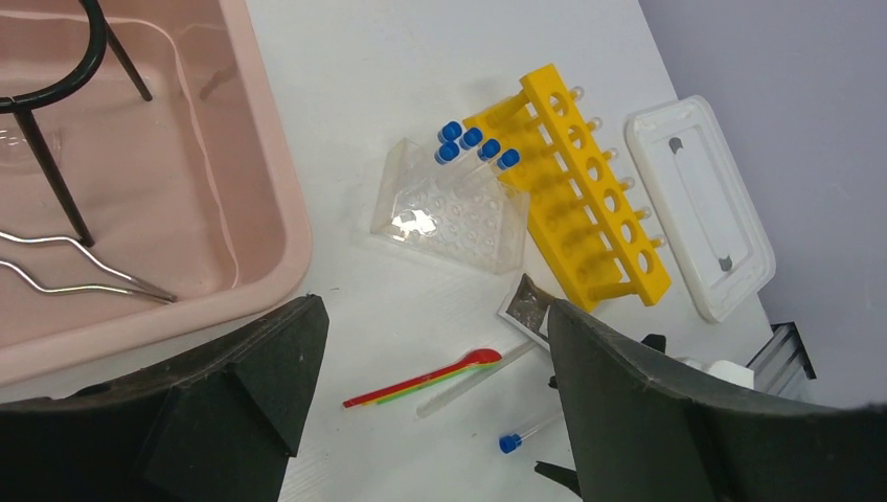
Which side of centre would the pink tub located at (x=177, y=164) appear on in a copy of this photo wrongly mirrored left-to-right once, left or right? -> Right.
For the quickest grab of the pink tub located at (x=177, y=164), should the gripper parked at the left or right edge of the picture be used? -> Left.
